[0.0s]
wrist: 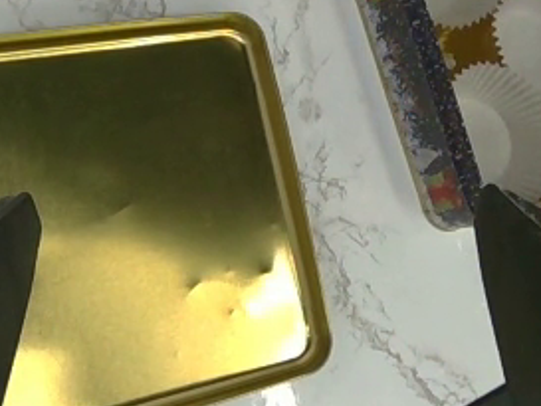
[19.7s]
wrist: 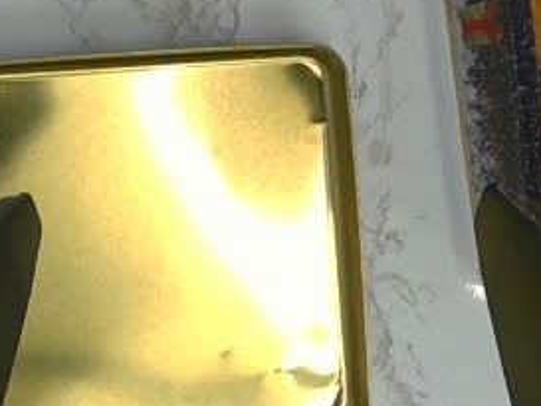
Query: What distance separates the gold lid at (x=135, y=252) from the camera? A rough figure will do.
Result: 315 mm
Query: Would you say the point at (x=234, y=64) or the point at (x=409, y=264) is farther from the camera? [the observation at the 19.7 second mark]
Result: the point at (x=409, y=264)
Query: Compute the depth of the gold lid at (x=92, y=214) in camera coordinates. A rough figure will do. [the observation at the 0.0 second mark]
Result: 349 mm
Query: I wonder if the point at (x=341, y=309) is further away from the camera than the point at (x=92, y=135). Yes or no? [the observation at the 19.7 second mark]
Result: yes
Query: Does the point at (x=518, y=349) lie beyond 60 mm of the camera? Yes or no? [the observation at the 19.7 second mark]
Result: yes
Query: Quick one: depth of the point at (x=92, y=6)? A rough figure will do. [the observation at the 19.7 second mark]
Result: 299 mm
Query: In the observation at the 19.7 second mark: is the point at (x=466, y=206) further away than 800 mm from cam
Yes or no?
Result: no
